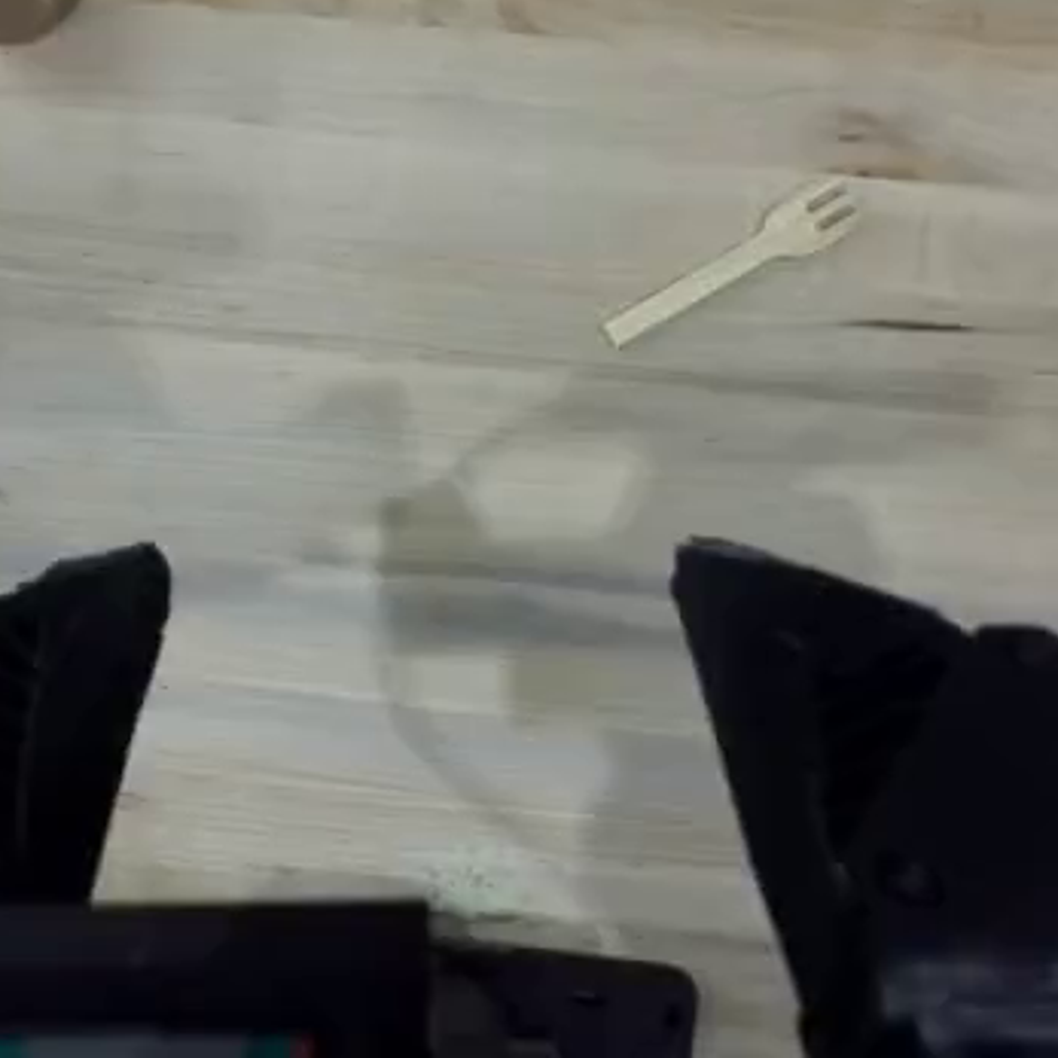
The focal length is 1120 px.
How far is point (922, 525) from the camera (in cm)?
46.0
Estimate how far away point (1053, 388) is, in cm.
45.5
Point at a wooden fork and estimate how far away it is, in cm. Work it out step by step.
Position in the image: (736, 260)
Endpoints: (602, 323), (858, 195)
Span in the image = √((858 − 602)² + (323 − 195)²) = 286 px
Physical span ≈ 11.5 cm
Distance from the camera = focal length × physical span ÷ span in the image = 1120 × 11.5 ÷ 286 = 45.0 cm
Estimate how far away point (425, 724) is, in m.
0.476
